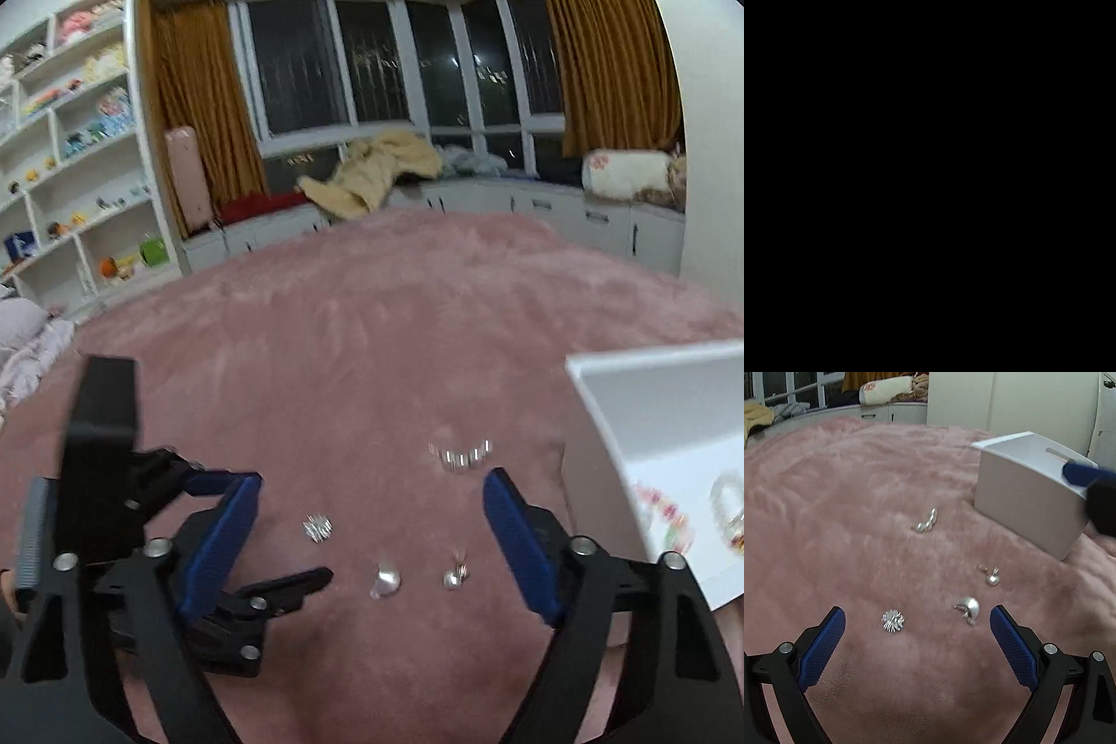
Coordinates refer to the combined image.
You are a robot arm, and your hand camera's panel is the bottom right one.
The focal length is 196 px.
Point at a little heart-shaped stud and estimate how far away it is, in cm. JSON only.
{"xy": [992, 579], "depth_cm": 18.9}
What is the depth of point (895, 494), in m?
0.281
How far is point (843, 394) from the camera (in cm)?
126.6
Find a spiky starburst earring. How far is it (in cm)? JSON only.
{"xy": [893, 621], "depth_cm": 16.1}
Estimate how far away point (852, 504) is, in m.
0.258
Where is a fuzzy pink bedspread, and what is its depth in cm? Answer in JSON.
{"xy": [818, 527], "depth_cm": 22.2}
